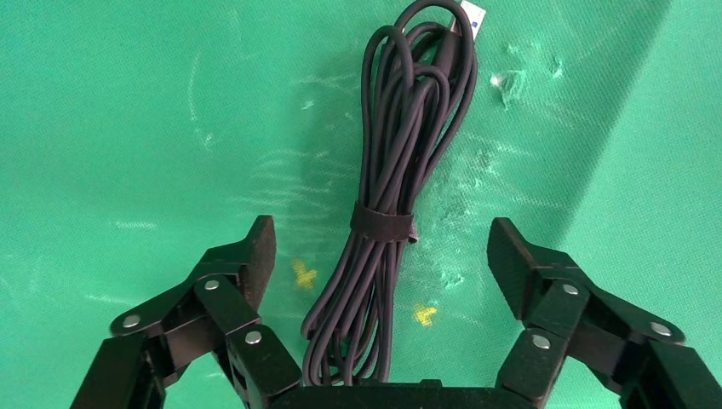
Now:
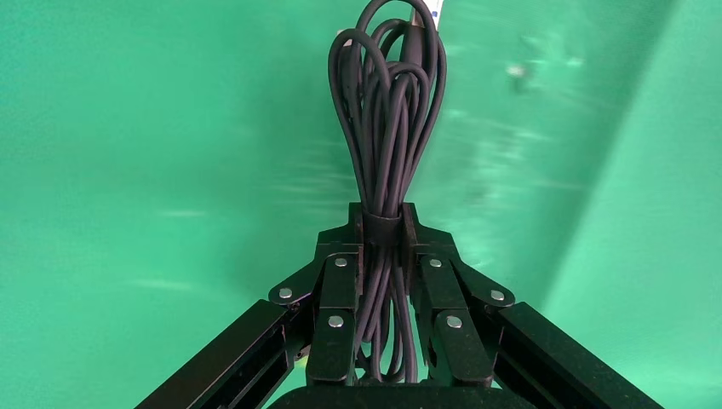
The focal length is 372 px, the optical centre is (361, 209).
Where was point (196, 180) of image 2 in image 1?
[148, 189]
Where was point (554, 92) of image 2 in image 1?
[535, 105]
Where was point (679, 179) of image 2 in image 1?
[659, 198]
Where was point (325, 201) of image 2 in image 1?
[292, 215]
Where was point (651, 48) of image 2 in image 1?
[635, 62]
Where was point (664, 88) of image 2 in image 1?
[647, 104]
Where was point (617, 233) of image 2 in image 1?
[596, 252]
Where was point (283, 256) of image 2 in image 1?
hidden
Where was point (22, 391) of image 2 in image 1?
out of view
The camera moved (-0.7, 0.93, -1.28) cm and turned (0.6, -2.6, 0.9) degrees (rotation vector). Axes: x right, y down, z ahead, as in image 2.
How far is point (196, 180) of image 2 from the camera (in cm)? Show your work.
In image 1: (148, 189)
Lens distortion: small
Corrected for the turn = (148, 189) rotated by (-0.6, 2.6, -0.9) degrees = (170, 196)
Parallax in x = 170 - 196 = -26 px
Pixels from centre = 170 - 361 = -191 px
Depth = (focal length · move right - pixels from centre · move ahead) / parallax = (372 · (-0.7) - (-191) · (-1.28)) / (-26) = (-260.4 - 244.48) / (-26) = -504.88 / (-26) = 19.4 cm
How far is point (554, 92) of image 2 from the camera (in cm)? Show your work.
In image 1: (535, 105)
Lens distortion: small
Corrected for the turn = (535, 105) rotated by (-0.6, 2.6, -0.9) degrees = (554, 104)
Parallax in y = 104 - 92 = 12 px
Pixels from centre = 104 - 209 = -105 px
Depth = (focal length · move down - pixels from centre · move ahead) / parallax = (372 · 0.93 - (-105) · (-1.28)) / 12 = (345.96 - 134.4) / 12 = 211.56 / 12 = 17.6 cm
